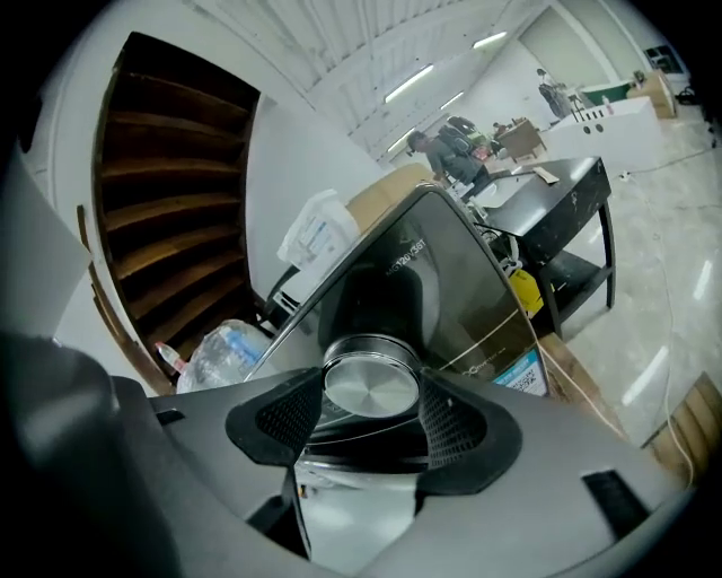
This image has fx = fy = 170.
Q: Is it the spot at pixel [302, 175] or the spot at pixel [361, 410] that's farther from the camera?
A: spot at pixel [302, 175]
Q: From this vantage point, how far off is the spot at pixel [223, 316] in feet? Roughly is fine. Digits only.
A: 5
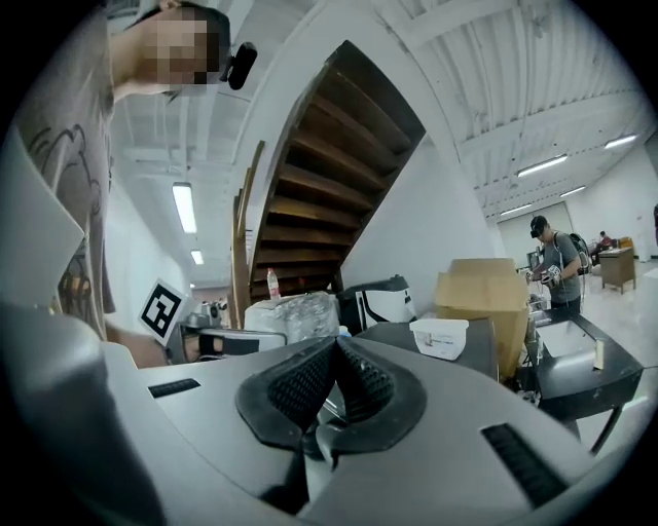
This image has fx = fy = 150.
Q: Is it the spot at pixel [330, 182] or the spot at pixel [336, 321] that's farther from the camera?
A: spot at pixel [330, 182]
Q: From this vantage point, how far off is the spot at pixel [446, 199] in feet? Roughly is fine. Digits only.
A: 4
